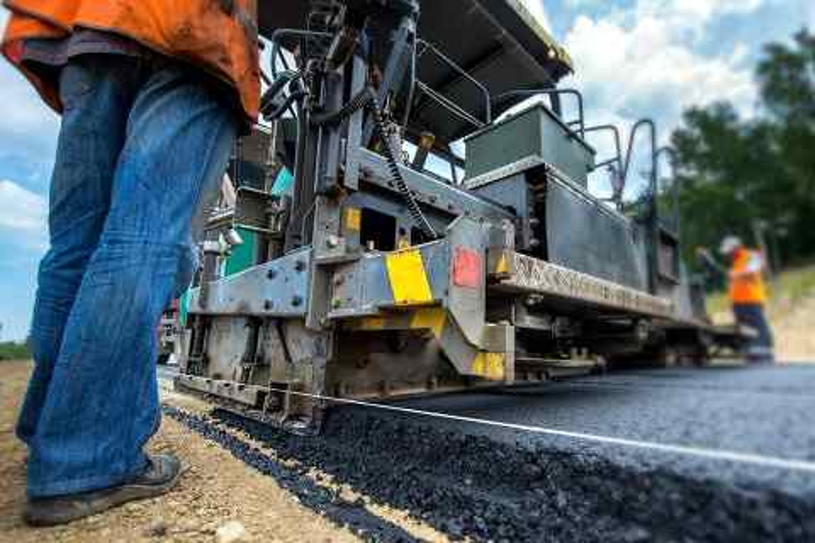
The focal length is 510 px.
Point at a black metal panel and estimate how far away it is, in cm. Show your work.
Position in the image: (591, 238)
Edge pixels: (547, 197), (646, 285)
Size in the image = sqrt((646 - 547)**2 + (285 - 197)**2) = 132 px
True size ~ 84.0 cm
Distance from the camera = focal length * true size / size in the image = 510 * 84.0 / 132 = 324.5 cm
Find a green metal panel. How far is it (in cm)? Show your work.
Position in the image: (530, 143)
Edge pixels: (466, 141), (593, 150)
Size in the image = sqrt((593 - 466)**2 + (150 - 141)**2) = 127 px
True size ~ 81.8 cm
Distance from the camera = focal length * true size / size in the image = 510 * 81.8 / 127 = 328.5 cm
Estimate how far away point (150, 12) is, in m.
1.65
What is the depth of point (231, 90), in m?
1.84
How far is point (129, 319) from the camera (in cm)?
160.9
